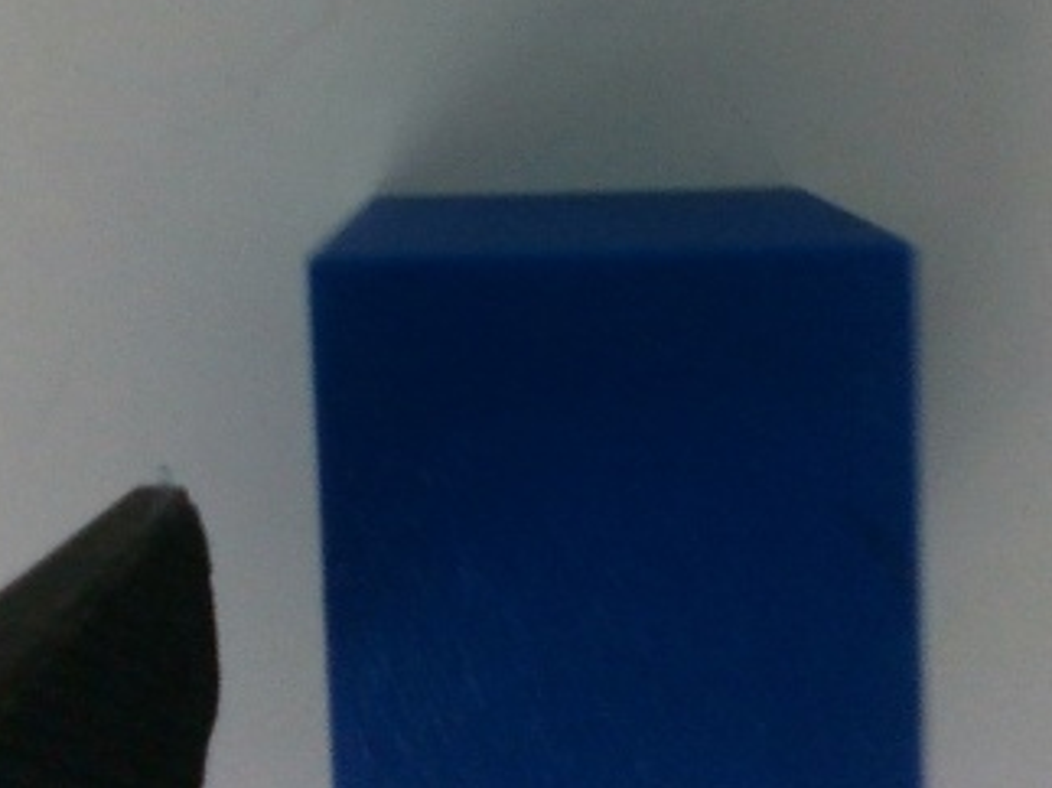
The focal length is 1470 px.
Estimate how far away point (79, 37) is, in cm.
16.5
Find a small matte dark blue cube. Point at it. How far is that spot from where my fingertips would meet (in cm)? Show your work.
Where the fingertips would meet: at (652, 619), depth ~ 11.9 cm
Small matte dark blue cube: at (617, 493), depth ~ 11.4 cm
Forward = object depth - fingertip depth = 11.4 - 11.9 = -0.5 cm
Right of the fingertips ~ -0.3 cm
Down from the fingertips ~ -1.1 cm
Straight-line distance = sqrt(forward**2 + right**2 + down**2) = sqrt((-0.5)**2 + (-0.3)**2 + (-1.1)**2) = 1.2 cm
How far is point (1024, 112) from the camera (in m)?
0.164
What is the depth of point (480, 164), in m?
0.165
